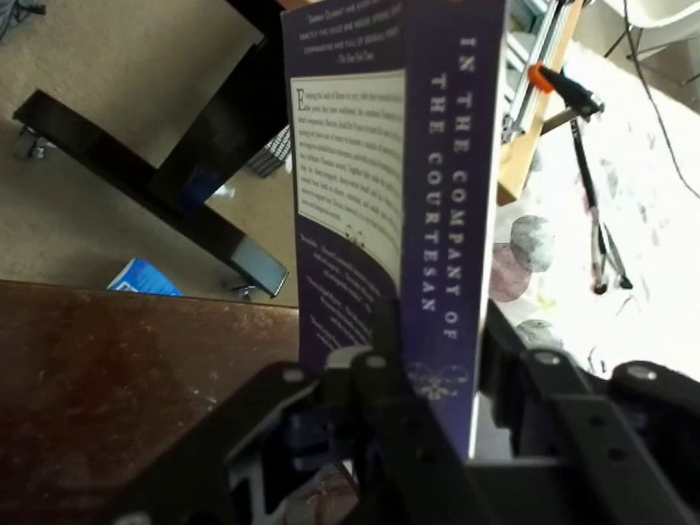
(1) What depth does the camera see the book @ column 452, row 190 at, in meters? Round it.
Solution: 0.13 meters.
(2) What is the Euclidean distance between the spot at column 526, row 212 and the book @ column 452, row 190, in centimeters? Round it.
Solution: About 129 centimeters.
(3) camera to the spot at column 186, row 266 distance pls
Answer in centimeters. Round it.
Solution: That's 122 centimeters.
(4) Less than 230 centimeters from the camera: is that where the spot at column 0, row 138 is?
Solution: yes
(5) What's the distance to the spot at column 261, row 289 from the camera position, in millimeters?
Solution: Estimated at 1220 millimeters.
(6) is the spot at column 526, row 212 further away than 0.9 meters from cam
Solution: yes
